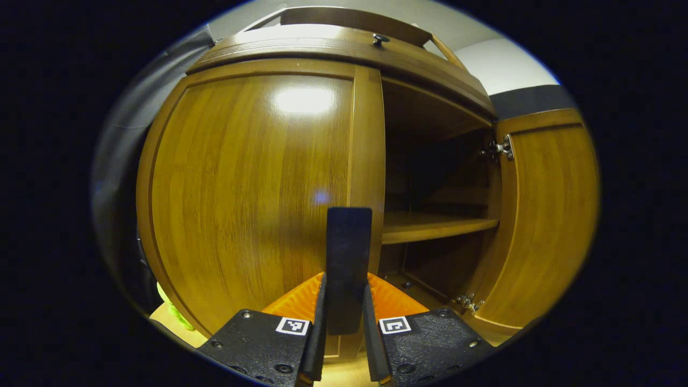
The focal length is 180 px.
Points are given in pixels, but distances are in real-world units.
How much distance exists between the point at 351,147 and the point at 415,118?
0.207 metres

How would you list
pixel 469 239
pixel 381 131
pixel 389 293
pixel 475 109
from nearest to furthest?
1. pixel 389 293
2. pixel 381 131
3. pixel 475 109
4. pixel 469 239

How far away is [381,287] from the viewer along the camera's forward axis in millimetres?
107

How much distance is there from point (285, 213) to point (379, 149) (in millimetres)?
102

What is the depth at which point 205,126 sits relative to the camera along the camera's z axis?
10.6 centimetres

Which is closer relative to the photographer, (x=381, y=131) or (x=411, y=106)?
(x=381, y=131)

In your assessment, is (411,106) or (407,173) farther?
(407,173)

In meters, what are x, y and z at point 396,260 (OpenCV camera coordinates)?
(0.173, 0.237, 0.503)

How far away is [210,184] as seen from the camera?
112mm

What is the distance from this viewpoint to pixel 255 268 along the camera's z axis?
0.401 ft

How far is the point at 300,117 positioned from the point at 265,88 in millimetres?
54

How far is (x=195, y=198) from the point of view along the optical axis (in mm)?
107

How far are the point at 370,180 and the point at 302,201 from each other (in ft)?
0.197

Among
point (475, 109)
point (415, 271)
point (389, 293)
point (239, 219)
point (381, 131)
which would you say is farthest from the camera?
point (415, 271)

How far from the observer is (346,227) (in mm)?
113

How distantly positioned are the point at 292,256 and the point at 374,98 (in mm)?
185

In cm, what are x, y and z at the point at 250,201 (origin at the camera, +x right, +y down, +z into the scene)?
(-7.4, 0.5, 12.2)

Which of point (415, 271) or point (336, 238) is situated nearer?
point (336, 238)

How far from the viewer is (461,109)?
7.44 inches

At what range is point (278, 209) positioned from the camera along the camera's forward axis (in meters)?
0.129

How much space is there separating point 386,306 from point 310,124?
0.162m

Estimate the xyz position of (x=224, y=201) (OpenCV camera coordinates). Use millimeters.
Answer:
(-97, 5, 116)

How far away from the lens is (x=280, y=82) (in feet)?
0.402
